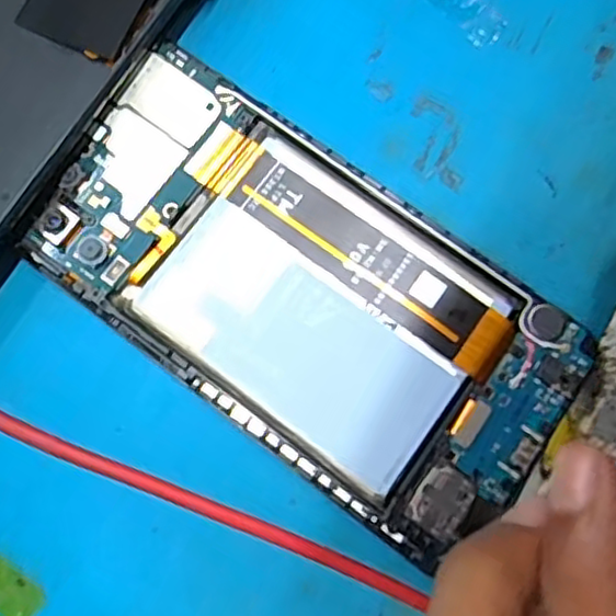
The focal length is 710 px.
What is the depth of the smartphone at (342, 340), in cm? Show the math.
Edges: (79, 157), (532, 468)
Real span across the view: about 14.4 cm
Apparent span = sqrt((532 - 79)^2 + (468 - 157)^2) = 549 px
Depth = focal length * real span / apparent span = 710 * 14.4 / 549 = 18.6 cm
